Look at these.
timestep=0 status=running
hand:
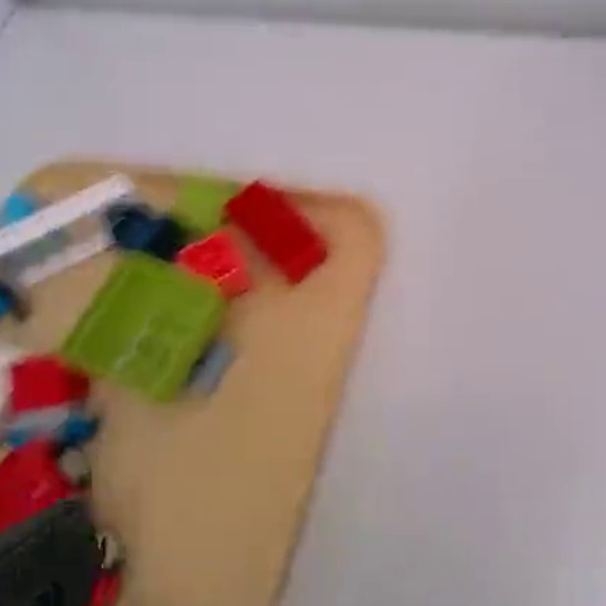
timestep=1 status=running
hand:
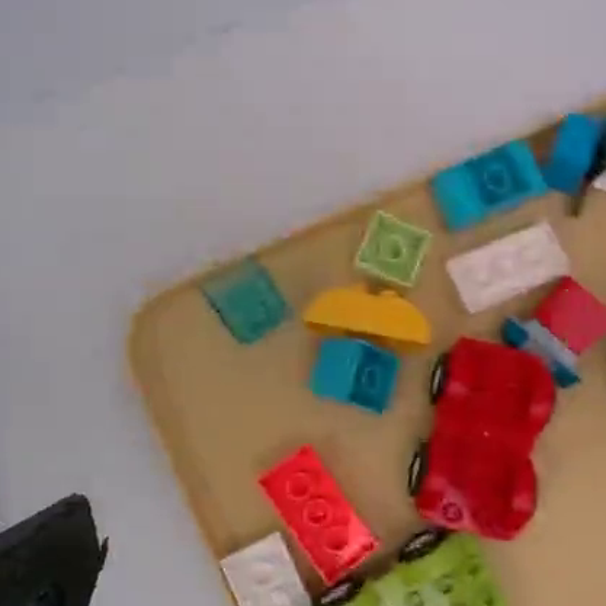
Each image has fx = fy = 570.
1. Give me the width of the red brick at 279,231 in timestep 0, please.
I'd estimate 3.2 cm.
